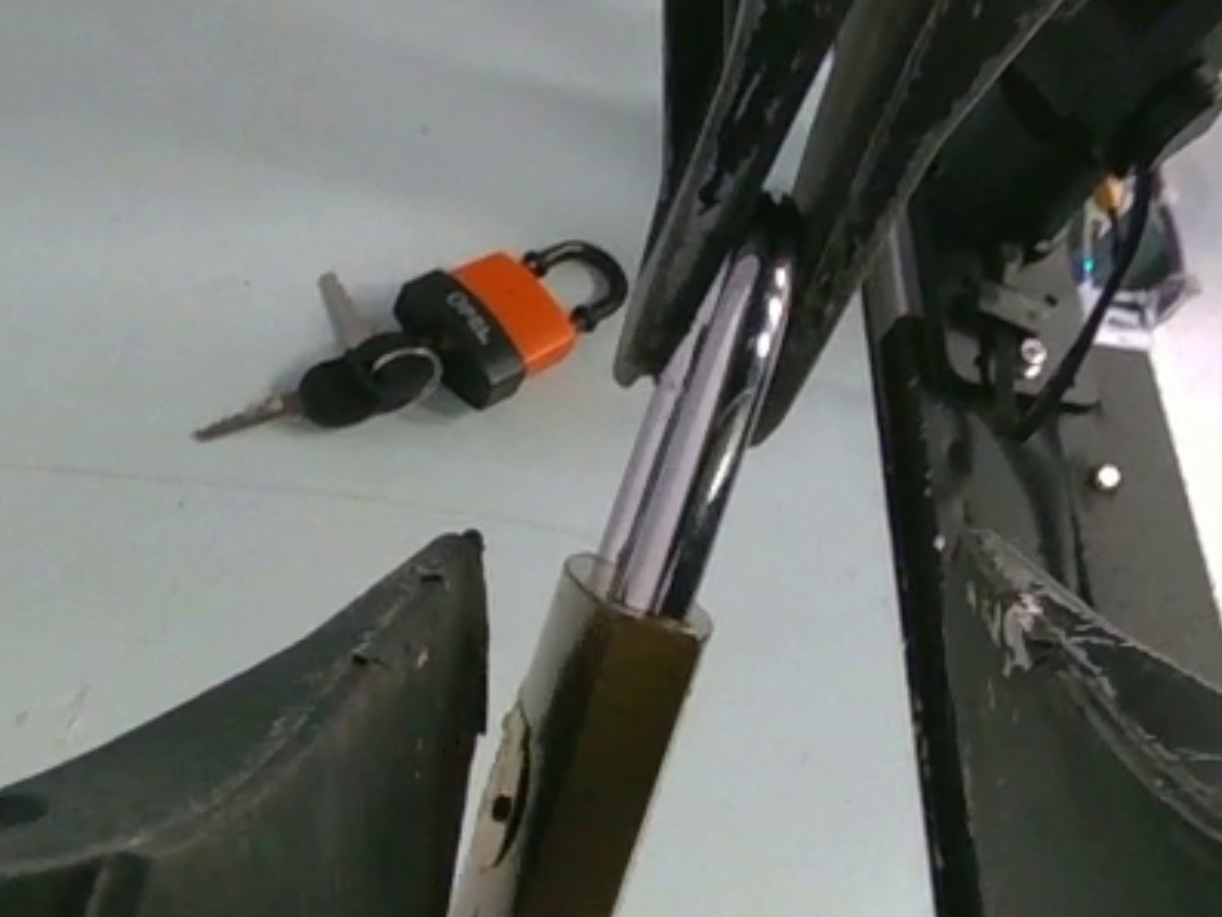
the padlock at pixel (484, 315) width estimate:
4.2 cm
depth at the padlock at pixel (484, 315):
41.6 cm
